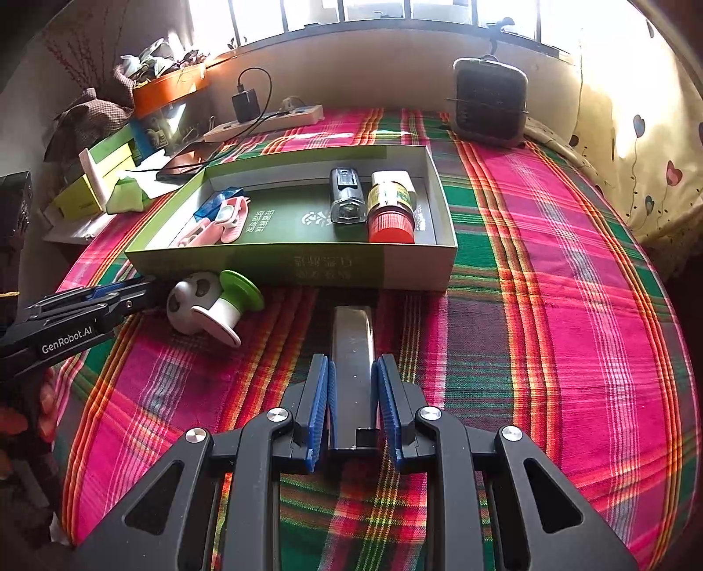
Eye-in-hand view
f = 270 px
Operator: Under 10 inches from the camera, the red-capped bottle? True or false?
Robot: true
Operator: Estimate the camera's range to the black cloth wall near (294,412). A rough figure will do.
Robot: not found
